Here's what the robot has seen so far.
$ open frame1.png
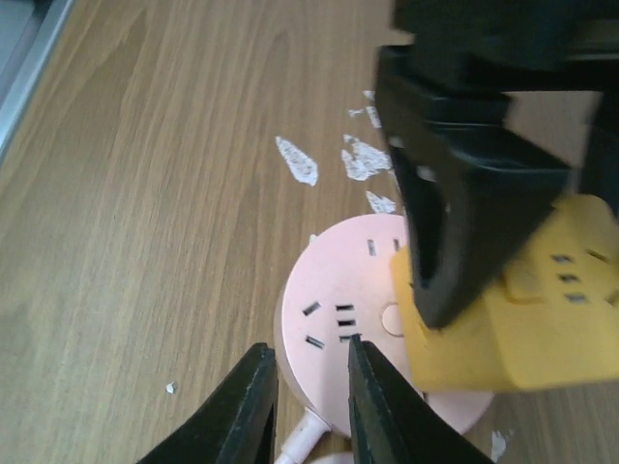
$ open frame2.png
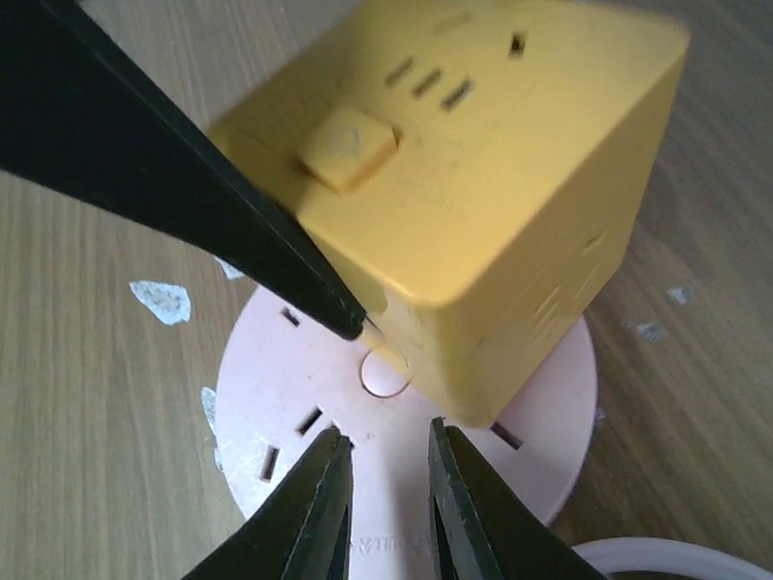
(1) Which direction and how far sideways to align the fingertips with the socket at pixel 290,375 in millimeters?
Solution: left 27
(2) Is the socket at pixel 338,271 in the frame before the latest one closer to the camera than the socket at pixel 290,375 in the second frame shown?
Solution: no
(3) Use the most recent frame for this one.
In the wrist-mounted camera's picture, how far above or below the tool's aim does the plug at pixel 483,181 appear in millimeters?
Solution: up 57
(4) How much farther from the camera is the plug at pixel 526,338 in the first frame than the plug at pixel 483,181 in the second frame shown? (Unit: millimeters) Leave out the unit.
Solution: 40
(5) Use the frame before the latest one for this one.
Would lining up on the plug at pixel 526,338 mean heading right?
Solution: yes
